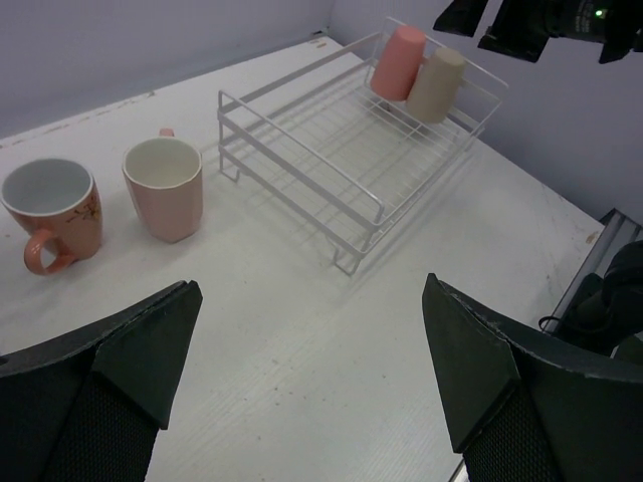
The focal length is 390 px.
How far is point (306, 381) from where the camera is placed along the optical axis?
428 millimetres

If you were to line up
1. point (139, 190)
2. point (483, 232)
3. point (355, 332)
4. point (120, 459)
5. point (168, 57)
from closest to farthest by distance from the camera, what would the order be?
1. point (120, 459)
2. point (139, 190)
3. point (355, 332)
4. point (483, 232)
5. point (168, 57)

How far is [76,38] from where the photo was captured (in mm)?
561

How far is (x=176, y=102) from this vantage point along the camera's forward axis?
65.3 centimetres

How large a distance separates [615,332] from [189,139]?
645mm

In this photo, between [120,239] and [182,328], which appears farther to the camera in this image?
[120,239]

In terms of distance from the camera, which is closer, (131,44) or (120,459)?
(120,459)

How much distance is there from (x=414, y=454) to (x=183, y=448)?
232mm

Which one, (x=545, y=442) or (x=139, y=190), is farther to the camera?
(x=139, y=190)

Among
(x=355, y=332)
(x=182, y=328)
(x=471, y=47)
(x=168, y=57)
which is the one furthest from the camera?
(x=471, y=47)

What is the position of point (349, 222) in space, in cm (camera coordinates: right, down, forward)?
(3.1, -3.2, 57.4)

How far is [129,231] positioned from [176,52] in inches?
15.13

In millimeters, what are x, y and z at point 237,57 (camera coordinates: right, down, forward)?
(-187, -387, 806)

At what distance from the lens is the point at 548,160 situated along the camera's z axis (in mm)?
751

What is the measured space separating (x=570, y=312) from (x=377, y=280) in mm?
278

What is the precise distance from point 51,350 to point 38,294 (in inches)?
16.77

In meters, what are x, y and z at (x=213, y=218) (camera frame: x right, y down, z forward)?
(-0.155, -0.035, 0.529)

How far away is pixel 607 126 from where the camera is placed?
2.156 feet

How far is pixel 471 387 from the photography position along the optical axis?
104 mm

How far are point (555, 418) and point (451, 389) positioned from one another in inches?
1.96

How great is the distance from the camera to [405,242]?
1.888 ft

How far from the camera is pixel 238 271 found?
489 mm

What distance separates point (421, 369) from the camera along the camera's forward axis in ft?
1.521
